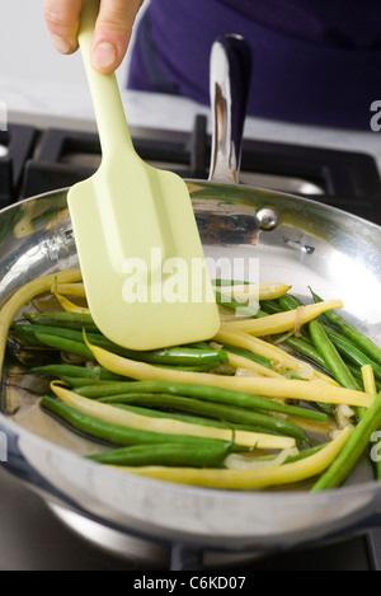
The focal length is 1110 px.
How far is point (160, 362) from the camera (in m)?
0.55
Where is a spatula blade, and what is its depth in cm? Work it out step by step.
Position in the image: (141, 258)
Edges: (108, 162), (174, 345)
Apparent size = √((174 - 108)² + (345 - 162)²) = 195 px
Actual size ≈ 9.5 cm
Depth = focal length · actual size / apparent size = 1110 · 9.5 / 195 = 54.1 cm
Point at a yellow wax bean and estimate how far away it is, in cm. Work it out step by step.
Position in the image: (234, 383)
Edges: (97, 360), (371, 400)
Apparent size = √((371 - 97)² + (400 - 360)²) = 277 px
Actual size ≈ 13.5 cm
Depth = focal length · actual size / apparent size = 1110 · 13.5 / 277 = 54.1 cm
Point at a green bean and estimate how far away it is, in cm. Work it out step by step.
Position in the image: (201, 394)
Edges: (76, 389), (325, 417)
Apparent size = √((325 - 76)² + (417 - 389)²) = 251 px
Actual size ≈ 11.9 cm
Depth = focal length · actual size / apparent size = 1110 · 11.9 / 251 = 52.6 cm
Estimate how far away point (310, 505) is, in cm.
41.7
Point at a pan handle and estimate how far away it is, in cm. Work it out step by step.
Position in the image: (229, 104)
Edges: (222, 182), (233, 33)
Apparent size = √((233 - 222)² + (182 - 33)²) = 149 px
Actual size ≈ 8.7 cm
Depth = focal length · actual size / apparent size = 1110 · 8.7 / 149 = 64.8 cm
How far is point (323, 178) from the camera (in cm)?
79.6
